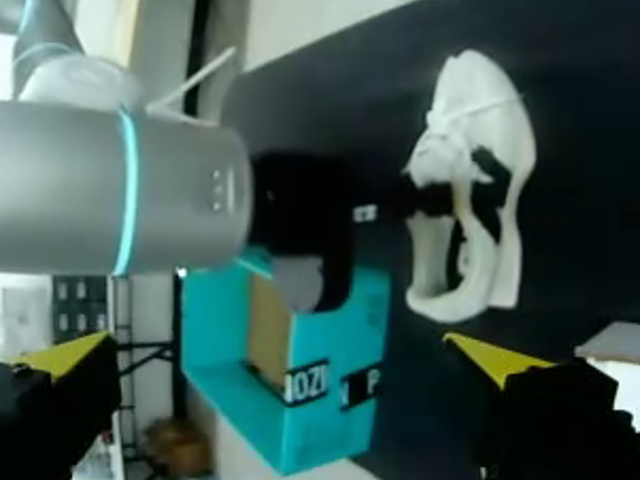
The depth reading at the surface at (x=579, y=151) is 39 cm.
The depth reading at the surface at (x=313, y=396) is 56 cm.
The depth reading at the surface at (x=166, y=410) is 348 cm.
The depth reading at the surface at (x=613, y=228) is 37 cm.
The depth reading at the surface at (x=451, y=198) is 42 cm.
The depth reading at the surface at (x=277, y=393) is 81 cm.
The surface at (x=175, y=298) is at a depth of 344 cm.
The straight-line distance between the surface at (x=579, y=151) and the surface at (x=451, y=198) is 14 cm.
